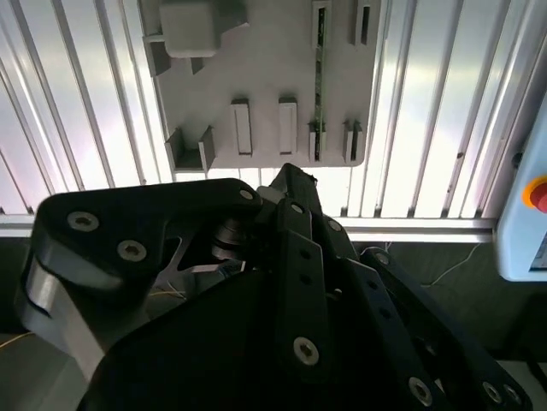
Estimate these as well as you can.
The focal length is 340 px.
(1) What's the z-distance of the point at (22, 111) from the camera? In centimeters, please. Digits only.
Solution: 36.1
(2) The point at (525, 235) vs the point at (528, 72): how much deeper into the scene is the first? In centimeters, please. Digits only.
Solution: 4.8
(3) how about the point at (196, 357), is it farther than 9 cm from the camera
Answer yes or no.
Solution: No
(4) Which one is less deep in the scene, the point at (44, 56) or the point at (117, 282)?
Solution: point at (117, 282)
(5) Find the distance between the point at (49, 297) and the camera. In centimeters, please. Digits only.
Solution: 7.7
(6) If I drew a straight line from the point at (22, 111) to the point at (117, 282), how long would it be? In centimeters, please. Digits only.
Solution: 39.3
